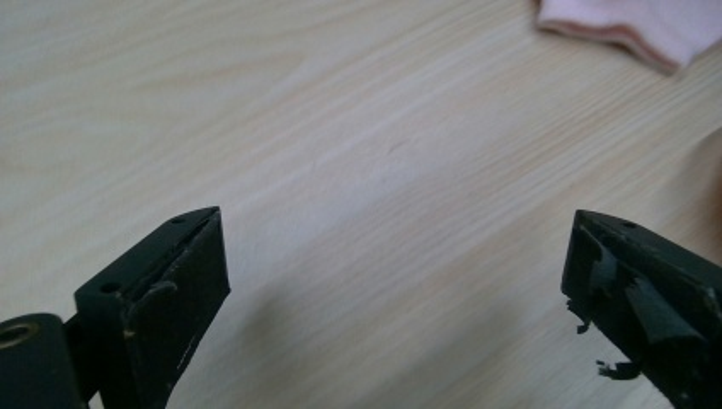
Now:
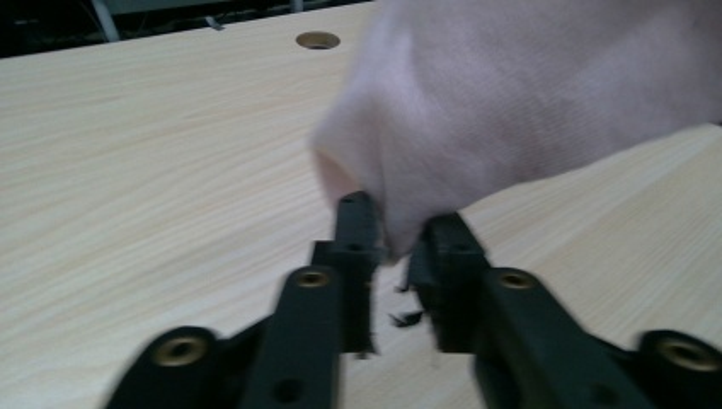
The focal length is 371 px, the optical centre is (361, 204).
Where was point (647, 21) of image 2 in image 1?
out of view
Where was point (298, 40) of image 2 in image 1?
out of view
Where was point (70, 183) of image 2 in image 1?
out of view
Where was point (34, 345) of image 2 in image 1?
[202, 22]
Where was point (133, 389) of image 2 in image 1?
on the gripper
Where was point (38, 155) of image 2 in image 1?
out of view
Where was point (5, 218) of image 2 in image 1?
out of view
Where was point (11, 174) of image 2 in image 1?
out of view
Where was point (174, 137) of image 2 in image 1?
out of view
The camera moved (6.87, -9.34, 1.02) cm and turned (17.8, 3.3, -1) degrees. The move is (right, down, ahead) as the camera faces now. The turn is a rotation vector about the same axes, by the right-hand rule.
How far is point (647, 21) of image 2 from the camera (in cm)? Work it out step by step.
Match in image 1: out of view, so can't triangulate
Depth by eye ~ 7.0 cm
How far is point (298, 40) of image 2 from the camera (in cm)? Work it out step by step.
Match in image 1: out of view, so can't triangulate
Depth by eye ~ 41.1 cm
